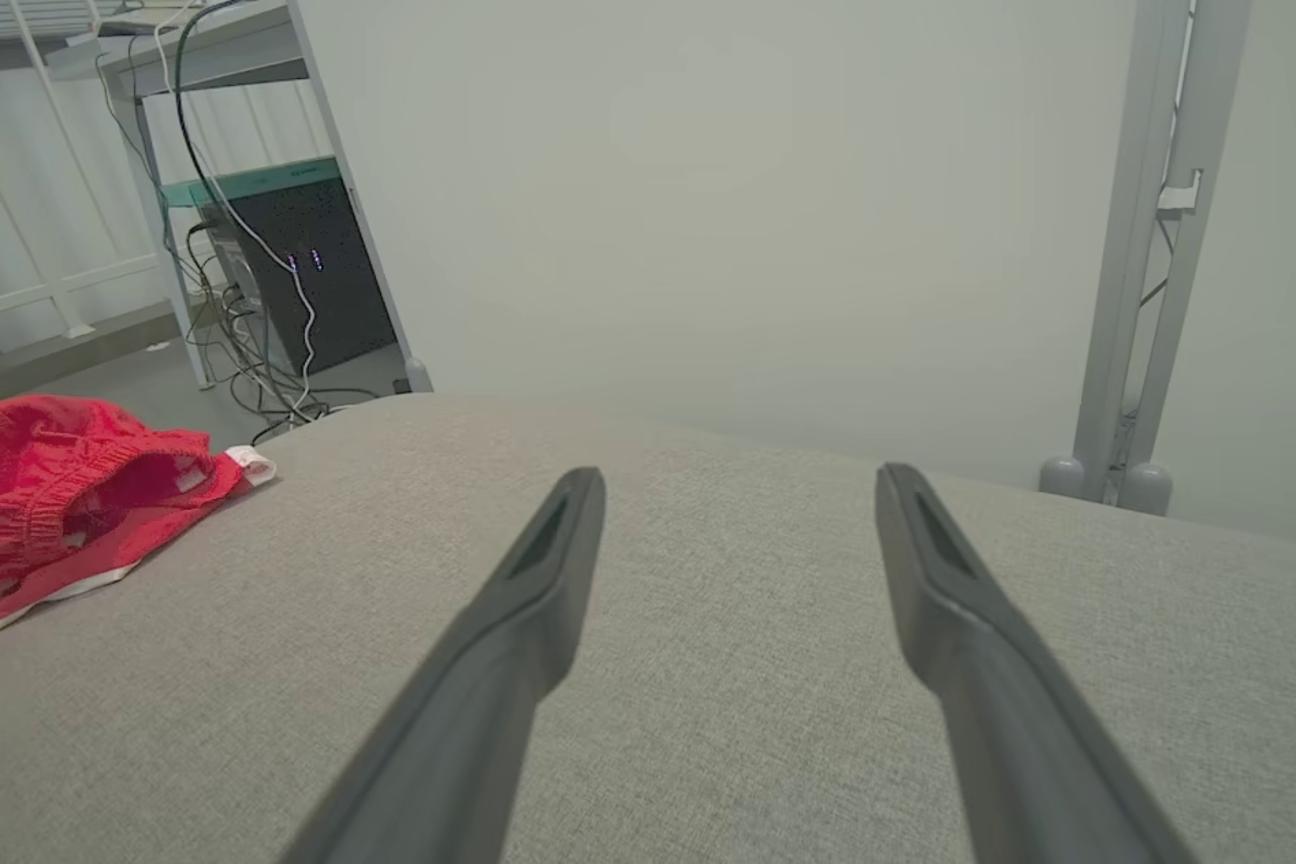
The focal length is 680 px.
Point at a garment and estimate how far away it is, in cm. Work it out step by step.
Pixel: (49, 501)
Endpoints: (15, 398), (94, 588)
Span in the image = √((94 − 15)² + (588 − 398)²) = 206 px
True span ≈ 12.0 cm
Distance from the camera = focal length × true span ÷ span in the image = 680 × 12.0 ÷ 206 = 39.6 cm
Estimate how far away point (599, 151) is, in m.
0.753
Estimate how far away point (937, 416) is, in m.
0.695
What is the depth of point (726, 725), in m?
0.255
